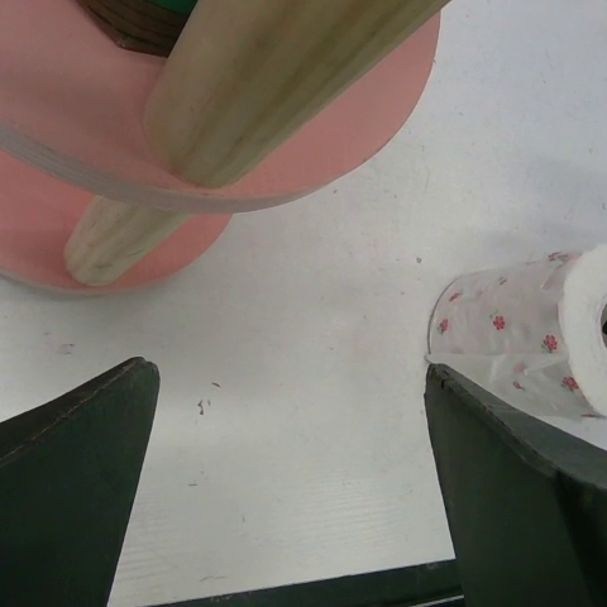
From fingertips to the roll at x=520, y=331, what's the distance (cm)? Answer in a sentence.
It measures 23.9 centimeters.

